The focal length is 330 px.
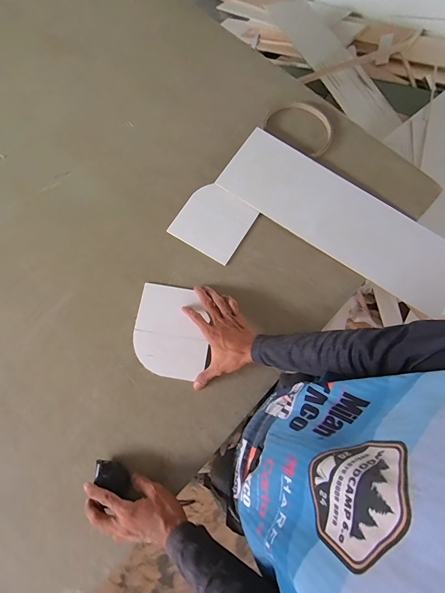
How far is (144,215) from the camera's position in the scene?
2.338 feet

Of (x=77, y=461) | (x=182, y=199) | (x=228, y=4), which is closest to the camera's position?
(x=77, y=461)

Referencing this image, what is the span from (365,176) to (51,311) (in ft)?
2.435

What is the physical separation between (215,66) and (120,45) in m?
0.237

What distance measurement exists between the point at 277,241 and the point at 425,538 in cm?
56.1

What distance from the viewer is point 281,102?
80.3 cm

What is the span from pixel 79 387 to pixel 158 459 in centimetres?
19.5

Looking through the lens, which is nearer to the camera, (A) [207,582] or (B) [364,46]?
(A) [207,582]

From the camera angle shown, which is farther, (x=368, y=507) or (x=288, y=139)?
(x=288, y=139)

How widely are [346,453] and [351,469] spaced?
3.1cm

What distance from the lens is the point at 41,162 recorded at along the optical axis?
73.6 centimetres

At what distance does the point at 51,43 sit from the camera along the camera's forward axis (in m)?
0.810

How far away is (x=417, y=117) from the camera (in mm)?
1203

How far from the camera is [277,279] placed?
26.96 inches

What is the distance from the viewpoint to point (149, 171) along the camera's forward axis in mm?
742

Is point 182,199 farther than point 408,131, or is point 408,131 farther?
point 408,131

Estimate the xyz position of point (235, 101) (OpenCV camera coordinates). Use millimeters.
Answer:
(31, -475, 796)

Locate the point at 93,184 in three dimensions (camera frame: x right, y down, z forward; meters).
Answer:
(-0.286, -0.249, 0.726)

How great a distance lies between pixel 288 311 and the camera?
0.674 m

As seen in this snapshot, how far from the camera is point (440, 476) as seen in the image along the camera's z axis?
22.9cm

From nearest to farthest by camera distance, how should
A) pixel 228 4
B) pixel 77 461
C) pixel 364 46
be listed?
pixel 77 461, pixel 364 46, pixel 228 4

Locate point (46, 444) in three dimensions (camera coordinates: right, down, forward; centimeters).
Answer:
(-31.4, 26.5, 58.5)

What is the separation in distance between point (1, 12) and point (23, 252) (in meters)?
0.649
